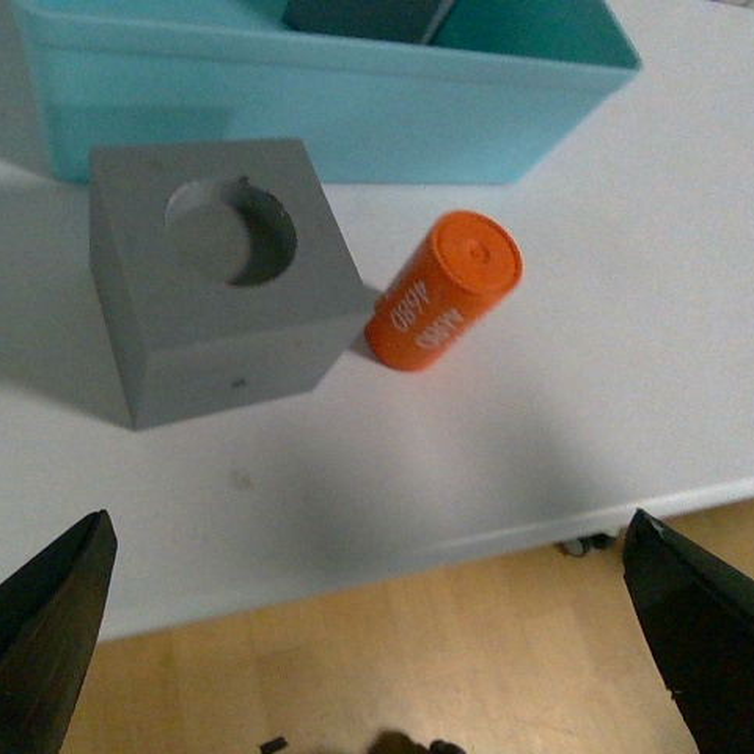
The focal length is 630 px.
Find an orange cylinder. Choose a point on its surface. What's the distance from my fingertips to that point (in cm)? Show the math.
Where the fingertips would meet: at (354, 518), depth ≈ 10.2 cm
Orange cylinder: at (465, 266), depth ≈ 26.3 cm
Forward = object depth - fingertip depth = 26.3 - 10.2 = 16.1 cm
Right of the fingertips ≈ 6.1 cm
Down from the fingertips ≈ -7.2 cm
Straight-line distance = √(forward² + right² + down²) = √(16.1² + 6.1² + (-7.2)²) = 18.7 cm
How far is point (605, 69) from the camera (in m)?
0.312
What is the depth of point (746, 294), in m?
0.445
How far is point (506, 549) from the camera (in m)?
0.309
